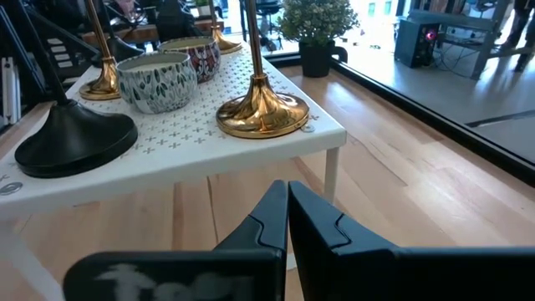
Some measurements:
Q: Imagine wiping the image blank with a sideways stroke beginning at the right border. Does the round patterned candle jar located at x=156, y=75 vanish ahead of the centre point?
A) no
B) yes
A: A
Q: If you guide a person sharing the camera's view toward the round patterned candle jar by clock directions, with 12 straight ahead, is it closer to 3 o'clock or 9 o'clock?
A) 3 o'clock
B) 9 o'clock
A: B
